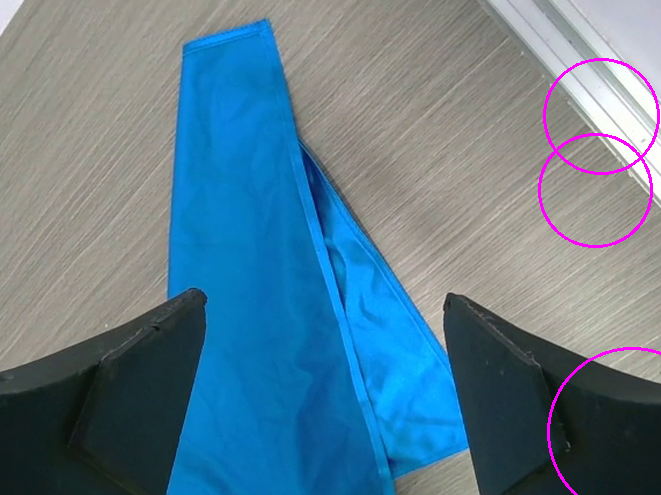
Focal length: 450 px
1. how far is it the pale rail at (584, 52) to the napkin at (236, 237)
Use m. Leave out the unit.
0.294
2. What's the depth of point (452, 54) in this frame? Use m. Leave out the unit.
0.323
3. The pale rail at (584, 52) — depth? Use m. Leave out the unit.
0.312
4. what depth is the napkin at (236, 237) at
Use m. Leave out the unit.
0.384
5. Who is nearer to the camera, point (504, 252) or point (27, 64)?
point (504, 252)
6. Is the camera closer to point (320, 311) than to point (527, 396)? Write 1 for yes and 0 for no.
0
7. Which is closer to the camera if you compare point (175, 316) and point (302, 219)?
point (175, 316)
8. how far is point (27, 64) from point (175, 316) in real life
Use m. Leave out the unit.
0.423
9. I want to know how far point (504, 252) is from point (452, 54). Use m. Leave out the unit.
0.148
